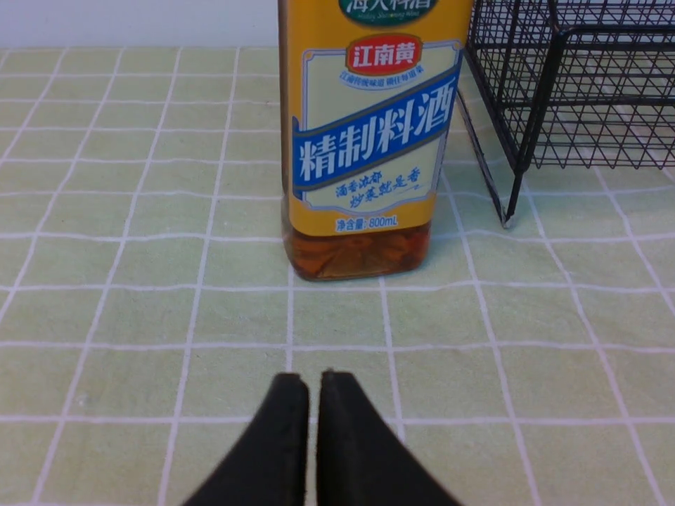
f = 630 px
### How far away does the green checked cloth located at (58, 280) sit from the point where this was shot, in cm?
32.2

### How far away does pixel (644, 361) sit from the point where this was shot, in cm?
30.1

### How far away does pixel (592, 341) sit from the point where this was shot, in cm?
30.9

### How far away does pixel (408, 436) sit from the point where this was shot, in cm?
26.4

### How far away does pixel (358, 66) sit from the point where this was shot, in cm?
24.9

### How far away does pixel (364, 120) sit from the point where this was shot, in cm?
26.6

